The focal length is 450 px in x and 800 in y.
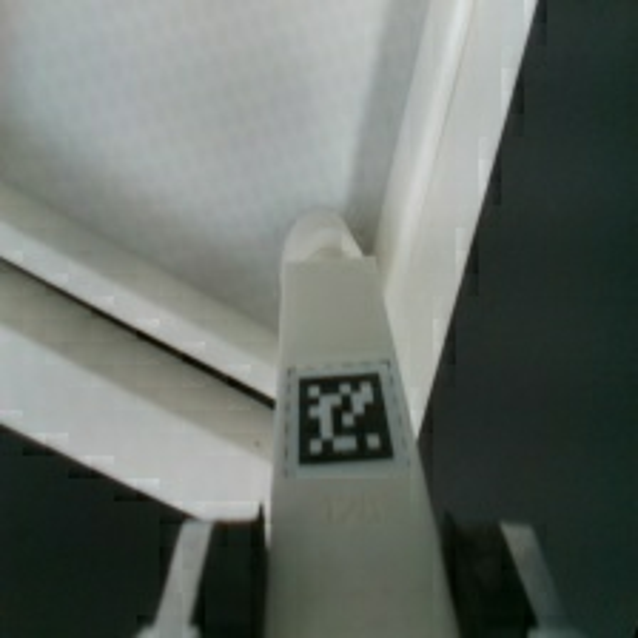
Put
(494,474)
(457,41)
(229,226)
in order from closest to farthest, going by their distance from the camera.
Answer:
(457,41) → (229,226) → (494,474)

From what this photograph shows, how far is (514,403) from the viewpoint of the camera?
217 mm

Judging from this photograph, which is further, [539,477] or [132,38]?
[539,477]

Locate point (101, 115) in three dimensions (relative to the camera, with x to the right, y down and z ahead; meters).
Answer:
(-0.084, -0.042, 0.170)

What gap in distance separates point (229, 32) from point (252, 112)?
1.8 centimetres

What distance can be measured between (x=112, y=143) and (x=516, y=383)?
0.611 feet

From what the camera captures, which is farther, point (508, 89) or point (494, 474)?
point (494, 474)

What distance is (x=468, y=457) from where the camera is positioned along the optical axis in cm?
21.8

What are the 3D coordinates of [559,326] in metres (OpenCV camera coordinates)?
(0.111, 0.003, 0.213)

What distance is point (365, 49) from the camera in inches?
7.07

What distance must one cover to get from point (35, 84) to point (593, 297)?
242 millimetres

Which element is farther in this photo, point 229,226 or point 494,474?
point 494,474

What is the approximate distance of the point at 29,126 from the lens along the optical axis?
0.550ft

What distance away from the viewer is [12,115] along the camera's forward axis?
6.54 inches

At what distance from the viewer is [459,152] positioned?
0.541ft

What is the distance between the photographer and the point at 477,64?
16.0 centimetres

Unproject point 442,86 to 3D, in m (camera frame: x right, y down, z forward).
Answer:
(0.042, -0.045, 0.159)

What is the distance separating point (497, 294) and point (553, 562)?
0.307 feet

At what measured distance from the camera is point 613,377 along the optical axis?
0.222 metres

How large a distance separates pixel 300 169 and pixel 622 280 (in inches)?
6.13

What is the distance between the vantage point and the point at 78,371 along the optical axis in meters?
0.160

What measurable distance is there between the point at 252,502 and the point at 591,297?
0.165 meters

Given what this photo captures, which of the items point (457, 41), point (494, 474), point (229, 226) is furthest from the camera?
point (494, 474)
